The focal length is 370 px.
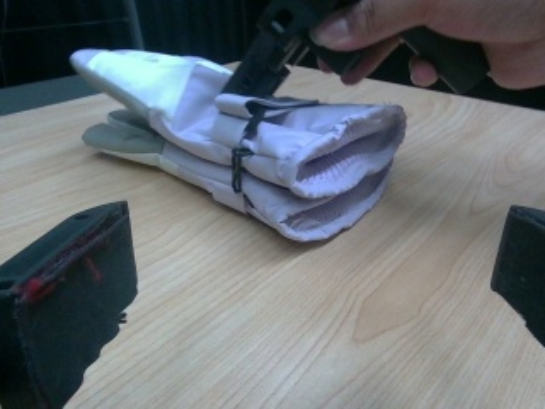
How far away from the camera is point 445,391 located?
0.441 ft

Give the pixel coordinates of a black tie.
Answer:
[242, 145]

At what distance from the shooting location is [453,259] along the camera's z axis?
0.638 ft

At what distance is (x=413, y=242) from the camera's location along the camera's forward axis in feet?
0.682

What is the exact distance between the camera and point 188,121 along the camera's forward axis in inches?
9.60

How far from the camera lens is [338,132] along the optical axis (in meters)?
0.188

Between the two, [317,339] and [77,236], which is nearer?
[77,236]

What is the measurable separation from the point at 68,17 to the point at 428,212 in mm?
1617

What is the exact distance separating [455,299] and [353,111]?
0.357ft

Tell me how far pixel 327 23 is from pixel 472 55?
76mm

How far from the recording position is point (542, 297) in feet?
0.249

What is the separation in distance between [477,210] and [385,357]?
0.133 metres

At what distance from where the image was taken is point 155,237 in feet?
0.727

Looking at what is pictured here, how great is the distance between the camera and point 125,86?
10.12 inches

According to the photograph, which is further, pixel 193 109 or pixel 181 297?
pixel 193 109

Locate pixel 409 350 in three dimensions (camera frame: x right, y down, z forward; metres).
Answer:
(0.056, 0.060, 0.150)

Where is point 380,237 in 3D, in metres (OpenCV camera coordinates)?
(0.063, 0.019, 0.213)

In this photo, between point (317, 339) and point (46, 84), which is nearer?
point (317, 339)
